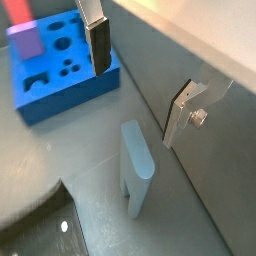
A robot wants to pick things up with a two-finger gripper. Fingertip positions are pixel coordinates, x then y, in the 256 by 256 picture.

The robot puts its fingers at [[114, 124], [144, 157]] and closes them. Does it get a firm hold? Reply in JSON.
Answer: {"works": false, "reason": "finger_hits_object"}

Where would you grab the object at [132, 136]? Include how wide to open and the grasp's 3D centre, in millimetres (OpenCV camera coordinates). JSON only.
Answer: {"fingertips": [[115, 179], [153, 149]], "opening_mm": 54, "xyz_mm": [12, 32, 185]}

